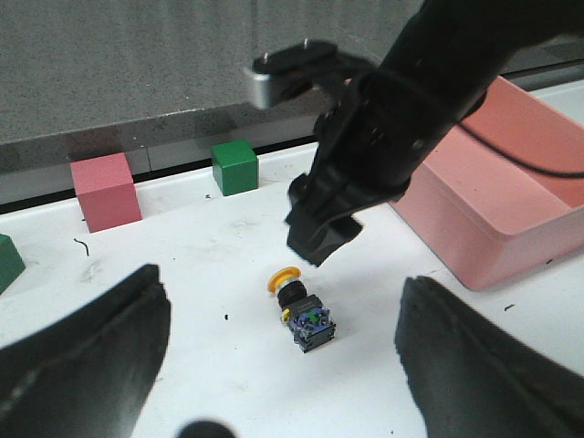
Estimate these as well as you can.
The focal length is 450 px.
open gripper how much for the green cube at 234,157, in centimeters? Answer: 6.1 cm
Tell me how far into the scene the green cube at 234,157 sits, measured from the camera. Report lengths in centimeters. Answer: 55.6 cm
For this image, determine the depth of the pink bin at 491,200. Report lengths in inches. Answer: 23.2 in
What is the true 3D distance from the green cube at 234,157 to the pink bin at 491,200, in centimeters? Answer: 33.9 cm
